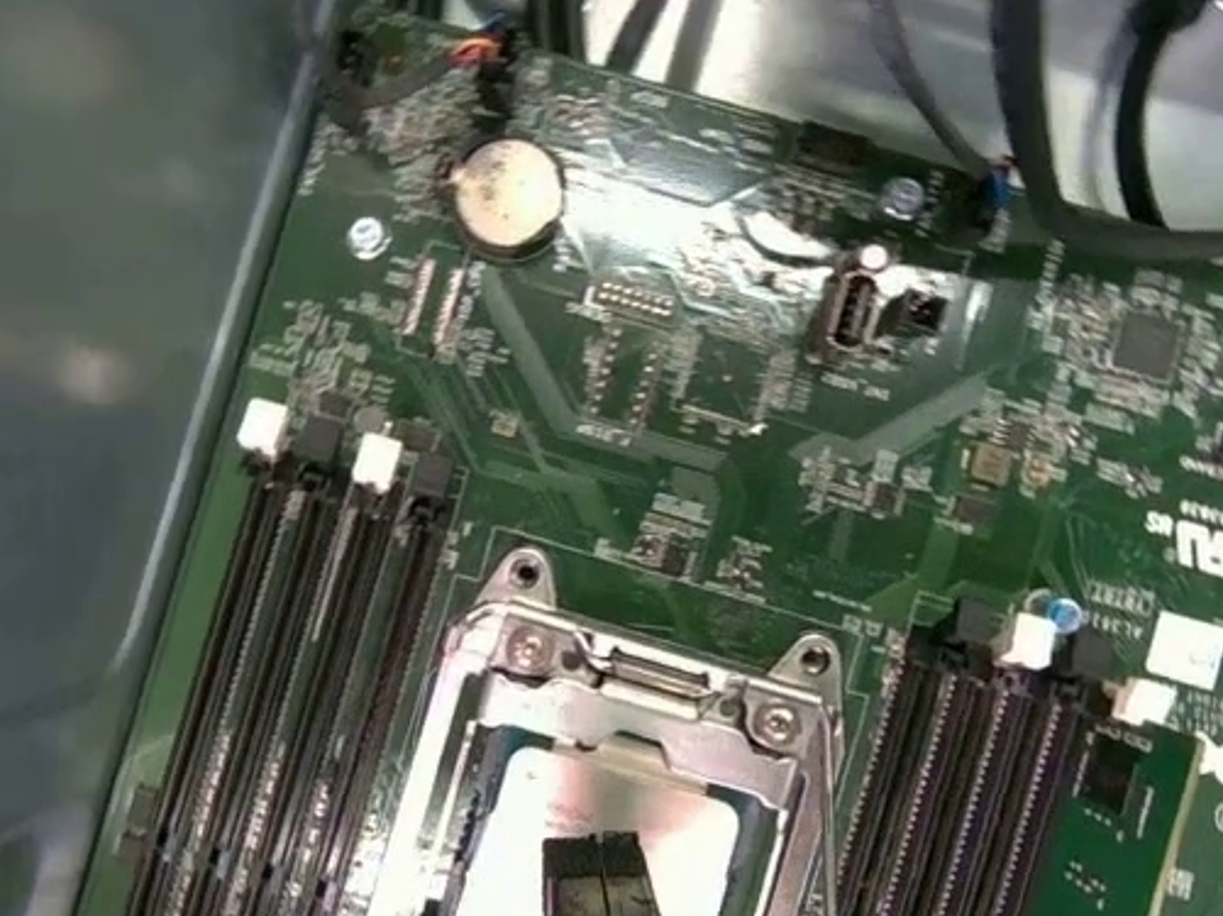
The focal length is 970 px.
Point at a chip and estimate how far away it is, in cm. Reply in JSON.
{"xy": [1148, 335], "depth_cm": 18.0}
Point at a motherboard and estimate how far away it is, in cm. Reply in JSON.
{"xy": [694, 482], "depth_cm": 18.1}
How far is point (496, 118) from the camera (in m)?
0.18
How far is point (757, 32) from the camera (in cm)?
19.7
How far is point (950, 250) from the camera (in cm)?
18.1
